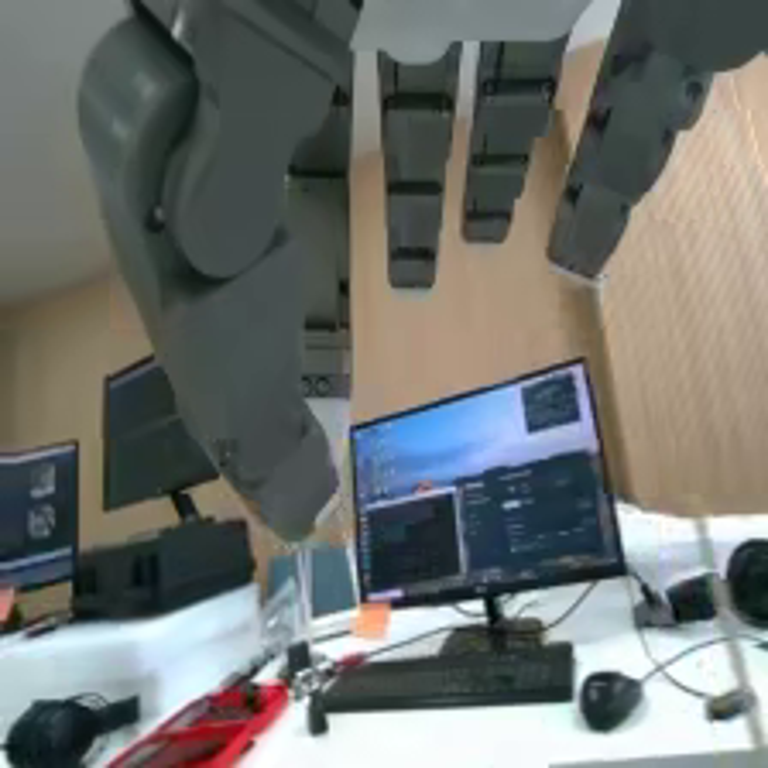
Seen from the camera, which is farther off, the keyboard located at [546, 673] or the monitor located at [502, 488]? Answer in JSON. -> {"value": "monitor"}
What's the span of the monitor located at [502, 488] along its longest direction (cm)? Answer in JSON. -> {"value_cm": 52.2}
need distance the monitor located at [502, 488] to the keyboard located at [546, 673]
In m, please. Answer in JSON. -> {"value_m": 0.292}
